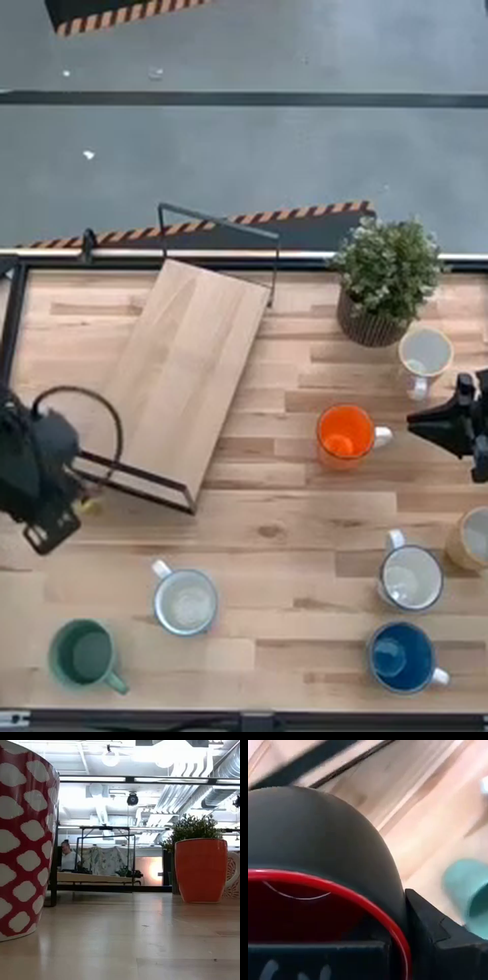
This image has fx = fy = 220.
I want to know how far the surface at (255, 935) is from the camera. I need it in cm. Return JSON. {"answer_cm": 12.9}
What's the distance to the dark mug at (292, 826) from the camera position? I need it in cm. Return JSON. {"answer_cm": 7.0}
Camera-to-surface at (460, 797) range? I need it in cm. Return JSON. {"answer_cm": 30.9}
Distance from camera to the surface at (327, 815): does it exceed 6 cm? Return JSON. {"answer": true}
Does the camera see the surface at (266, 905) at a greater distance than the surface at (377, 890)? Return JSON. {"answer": true}
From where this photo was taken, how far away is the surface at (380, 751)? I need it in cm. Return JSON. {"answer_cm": 28.8}
